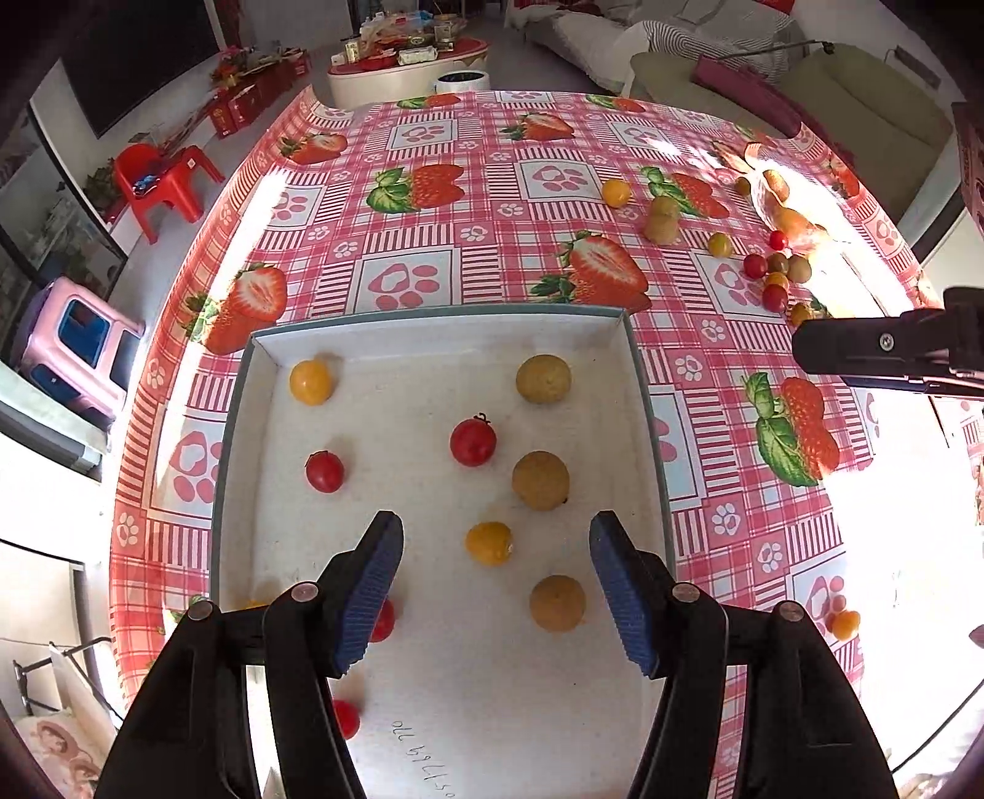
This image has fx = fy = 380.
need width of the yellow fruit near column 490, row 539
2.0 cm
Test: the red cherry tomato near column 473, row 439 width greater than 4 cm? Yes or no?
no
